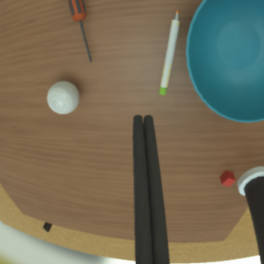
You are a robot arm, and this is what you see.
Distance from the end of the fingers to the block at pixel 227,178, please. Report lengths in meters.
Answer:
My estimate: 0.333 m.
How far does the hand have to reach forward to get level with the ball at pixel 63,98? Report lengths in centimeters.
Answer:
The ball at pixel 63,98 is 14.5 cm ahead.
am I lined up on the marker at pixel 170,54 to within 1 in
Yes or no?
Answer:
no
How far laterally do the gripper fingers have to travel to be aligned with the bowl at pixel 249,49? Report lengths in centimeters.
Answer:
My estimate is 18.0 cm to the right.
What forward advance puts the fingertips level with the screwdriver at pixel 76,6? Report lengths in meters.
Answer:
Approx. 0.196 m.
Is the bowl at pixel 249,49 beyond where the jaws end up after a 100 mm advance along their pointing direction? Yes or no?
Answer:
yes
